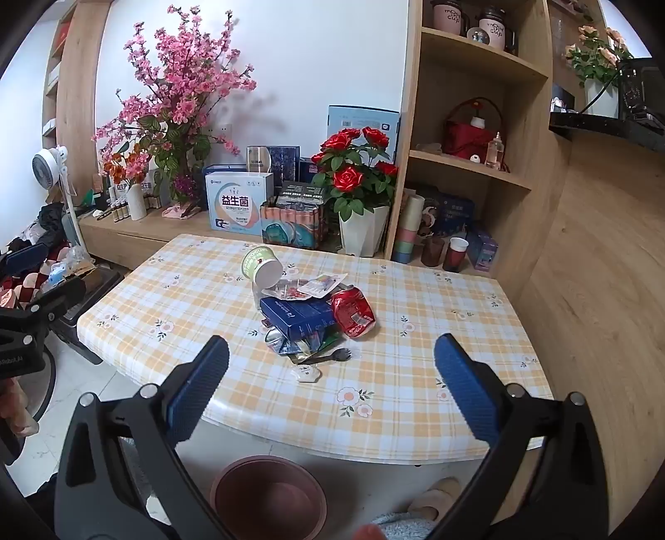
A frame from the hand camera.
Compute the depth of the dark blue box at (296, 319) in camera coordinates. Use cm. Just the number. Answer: 46.2
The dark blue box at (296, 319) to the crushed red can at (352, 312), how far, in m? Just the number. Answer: 0.122
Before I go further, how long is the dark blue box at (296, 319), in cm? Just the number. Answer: 13.1
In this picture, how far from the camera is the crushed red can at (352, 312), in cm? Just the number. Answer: 52.1
